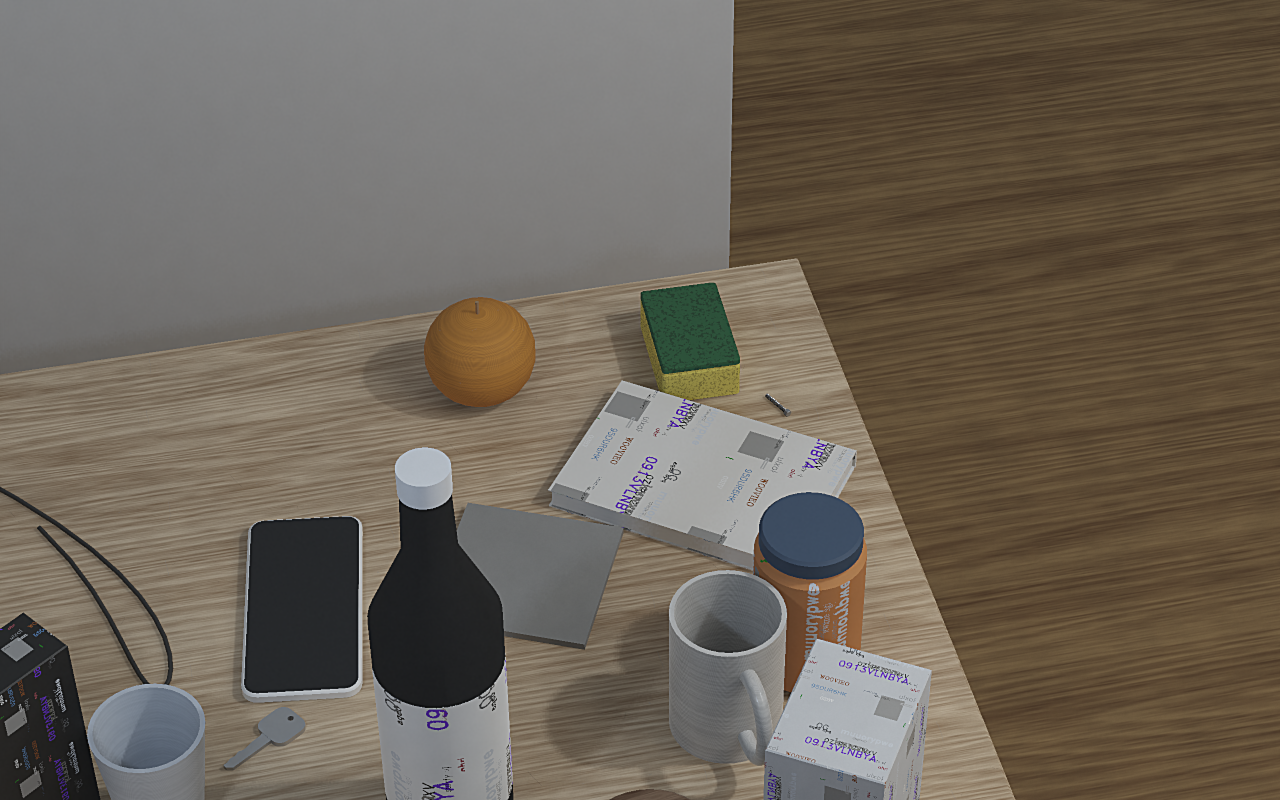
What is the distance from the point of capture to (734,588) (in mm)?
1737

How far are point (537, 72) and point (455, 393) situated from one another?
1.284ft

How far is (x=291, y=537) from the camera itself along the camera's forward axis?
1.88 metres

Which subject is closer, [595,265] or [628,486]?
[628,486]

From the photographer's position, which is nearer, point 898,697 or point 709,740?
point 898,697

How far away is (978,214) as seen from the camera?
3128 millimetres

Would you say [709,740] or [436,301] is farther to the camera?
[436,301]

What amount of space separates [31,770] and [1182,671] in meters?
1.31

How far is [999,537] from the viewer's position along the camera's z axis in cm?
276.0

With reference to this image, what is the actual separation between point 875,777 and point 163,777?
41.8cm

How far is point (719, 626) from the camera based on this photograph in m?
1.76

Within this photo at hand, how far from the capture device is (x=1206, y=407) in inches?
113.98

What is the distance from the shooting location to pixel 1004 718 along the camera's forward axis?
101.97 inches

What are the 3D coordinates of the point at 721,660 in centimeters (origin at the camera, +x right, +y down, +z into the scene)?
(4.8, 15.5, 168.1)

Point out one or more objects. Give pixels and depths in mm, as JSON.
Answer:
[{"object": "mug", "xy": [726, 687], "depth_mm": 1697}, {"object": "key", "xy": [271, 733], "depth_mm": 1761}]

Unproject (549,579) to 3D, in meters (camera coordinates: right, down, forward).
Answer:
(-0.059, 0.118, 1.854)

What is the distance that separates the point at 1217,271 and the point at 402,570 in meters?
1.70

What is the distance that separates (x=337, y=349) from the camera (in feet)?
6.66
